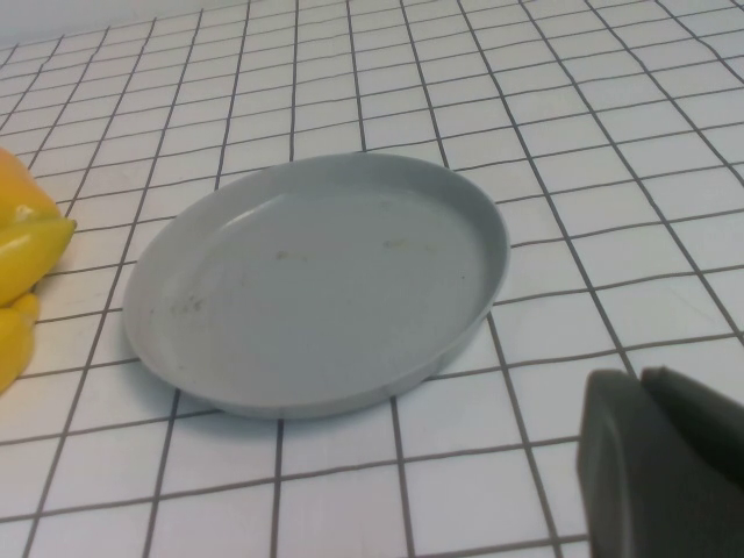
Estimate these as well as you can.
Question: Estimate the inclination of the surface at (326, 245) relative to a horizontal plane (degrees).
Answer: 1°

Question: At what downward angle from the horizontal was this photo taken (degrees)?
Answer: 40°

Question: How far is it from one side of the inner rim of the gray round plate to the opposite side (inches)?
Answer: 7 inches

